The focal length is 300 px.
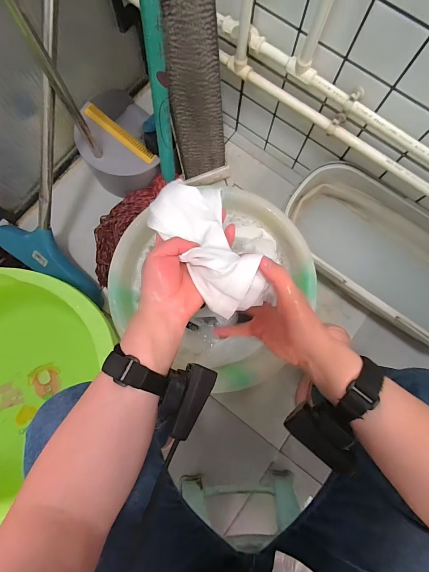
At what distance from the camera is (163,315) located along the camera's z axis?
299 mm

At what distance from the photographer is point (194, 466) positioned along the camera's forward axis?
28.41 inches

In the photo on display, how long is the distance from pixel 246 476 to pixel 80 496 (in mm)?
586

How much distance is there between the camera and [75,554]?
21.5cm

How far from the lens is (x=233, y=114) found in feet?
2.707

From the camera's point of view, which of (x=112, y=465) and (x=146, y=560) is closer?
(x=112, y=465)

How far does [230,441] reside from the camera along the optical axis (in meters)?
0.741

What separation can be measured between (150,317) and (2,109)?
2.043ft

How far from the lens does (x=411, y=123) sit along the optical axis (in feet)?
1.778

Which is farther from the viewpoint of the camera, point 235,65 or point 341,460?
point 235,65

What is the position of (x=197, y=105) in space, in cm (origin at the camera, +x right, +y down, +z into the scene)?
(-3.5, -37.9, 62.4)

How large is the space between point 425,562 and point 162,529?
0.920 feet

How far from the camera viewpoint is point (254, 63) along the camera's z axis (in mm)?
633

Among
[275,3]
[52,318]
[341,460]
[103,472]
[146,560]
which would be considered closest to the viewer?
[103,472]

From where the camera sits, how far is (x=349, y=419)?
27.8 centimetres

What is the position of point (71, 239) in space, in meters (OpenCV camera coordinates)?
(-0.383, -0.125, 0.796)

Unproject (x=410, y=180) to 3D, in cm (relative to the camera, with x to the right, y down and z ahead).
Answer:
(38.8, -21.0, 59.1)

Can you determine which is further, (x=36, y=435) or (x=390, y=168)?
(x=390, y=168)

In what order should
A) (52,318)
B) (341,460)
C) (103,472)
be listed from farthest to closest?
1. (52,318)
2. (341,460)
3. (103,472)

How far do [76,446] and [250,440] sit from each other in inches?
22.82

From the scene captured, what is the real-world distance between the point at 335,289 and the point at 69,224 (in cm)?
72.9

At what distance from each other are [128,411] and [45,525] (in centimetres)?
9.3

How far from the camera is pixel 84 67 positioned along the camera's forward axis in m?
0.675
